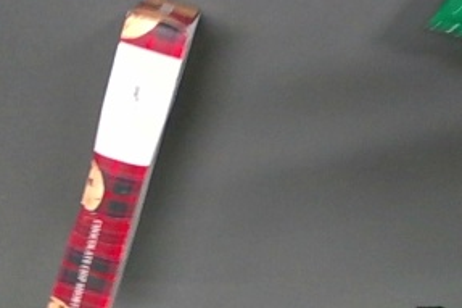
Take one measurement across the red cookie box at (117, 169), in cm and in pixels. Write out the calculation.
Physical span ≈ 3.6 cm
Opposite edges: (91, 162), (148, 179)
Apparent span = √((148 − 91)² + (179 − 162)²) = 59 px
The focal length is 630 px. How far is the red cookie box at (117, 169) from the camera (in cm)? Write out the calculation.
Depth = focal length × physical span / apparent span = 630 × 3.6 / 59 = 38.4 cm
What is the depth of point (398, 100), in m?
0.48
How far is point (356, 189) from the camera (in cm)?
49.6
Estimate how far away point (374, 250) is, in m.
0.51
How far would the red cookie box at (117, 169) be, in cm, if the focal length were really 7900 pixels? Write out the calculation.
Depth = focal length × physical span / apparent span = 7900 × 3.6 / 59 = 482.0 cm
